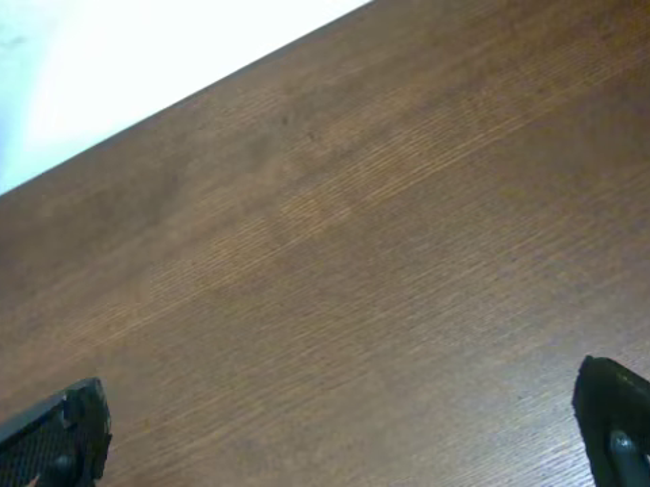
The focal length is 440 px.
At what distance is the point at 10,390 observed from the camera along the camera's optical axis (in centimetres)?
32.4

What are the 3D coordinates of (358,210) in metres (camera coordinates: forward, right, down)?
(0.326, 0.024, -0.025)

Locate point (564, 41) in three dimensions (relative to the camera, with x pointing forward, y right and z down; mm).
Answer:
(334, 183, -155)

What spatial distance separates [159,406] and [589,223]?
334 millimetres

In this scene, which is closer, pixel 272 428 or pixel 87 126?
pixel 272 428

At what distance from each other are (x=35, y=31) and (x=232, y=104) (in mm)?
139

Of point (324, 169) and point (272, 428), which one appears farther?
point (324, 169)

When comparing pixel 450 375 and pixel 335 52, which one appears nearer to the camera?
pixel 450 375

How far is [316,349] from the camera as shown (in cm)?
31.3

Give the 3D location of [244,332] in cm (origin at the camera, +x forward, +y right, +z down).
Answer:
(31.8, -5.8, 6.4)

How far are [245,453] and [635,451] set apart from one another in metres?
0.27

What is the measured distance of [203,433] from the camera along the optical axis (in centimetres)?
30.9

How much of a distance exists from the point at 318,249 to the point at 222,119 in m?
0.13

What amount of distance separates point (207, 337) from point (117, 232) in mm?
110

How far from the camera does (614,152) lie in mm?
318

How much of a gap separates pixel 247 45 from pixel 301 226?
14.8 cm

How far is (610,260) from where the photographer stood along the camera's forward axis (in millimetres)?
307

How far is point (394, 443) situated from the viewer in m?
0.30

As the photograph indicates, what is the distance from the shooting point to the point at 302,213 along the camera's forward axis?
1.079ft

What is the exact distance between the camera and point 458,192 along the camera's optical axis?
32.2cm

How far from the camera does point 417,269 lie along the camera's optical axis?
1.037 feet
